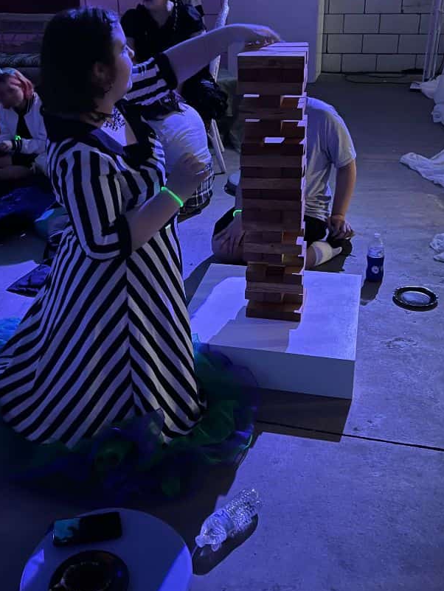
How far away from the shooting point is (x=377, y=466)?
1874 millimetres

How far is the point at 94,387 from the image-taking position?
5.82ft

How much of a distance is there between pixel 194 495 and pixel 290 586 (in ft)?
1.15

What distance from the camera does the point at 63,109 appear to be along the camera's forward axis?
153cm

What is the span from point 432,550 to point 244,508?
0.46 meters

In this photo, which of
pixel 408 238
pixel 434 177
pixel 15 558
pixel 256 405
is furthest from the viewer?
pixel 434 177

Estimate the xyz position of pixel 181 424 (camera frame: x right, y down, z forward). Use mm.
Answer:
(-114, 361, 1881)

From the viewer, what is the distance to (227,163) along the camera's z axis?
177 inches

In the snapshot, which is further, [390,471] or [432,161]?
[432,161]

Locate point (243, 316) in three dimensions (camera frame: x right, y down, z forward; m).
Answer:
(0.08, 0.07, 2.32)

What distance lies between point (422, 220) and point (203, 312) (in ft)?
5.35

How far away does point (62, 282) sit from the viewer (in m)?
1.78

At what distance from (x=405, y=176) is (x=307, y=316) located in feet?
6.97

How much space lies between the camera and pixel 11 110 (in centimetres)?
364

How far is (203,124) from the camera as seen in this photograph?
372 cm

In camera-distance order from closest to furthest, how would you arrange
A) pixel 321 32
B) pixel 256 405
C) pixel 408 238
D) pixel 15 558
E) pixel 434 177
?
1. pixel 15 558
2. pixel 256 405
3. pixel 408 238
4. pixel 434 177
5. pixel 321 32

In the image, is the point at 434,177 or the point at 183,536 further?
the point at 434,177

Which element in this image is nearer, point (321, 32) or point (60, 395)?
point (60, 395)

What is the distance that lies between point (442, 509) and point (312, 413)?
1.59ft

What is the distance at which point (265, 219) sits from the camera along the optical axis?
2119 mm

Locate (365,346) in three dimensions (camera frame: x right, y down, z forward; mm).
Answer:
(518, 183, 2408)

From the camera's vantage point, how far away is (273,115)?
77.4 inches

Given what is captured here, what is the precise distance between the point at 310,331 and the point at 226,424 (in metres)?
0.48
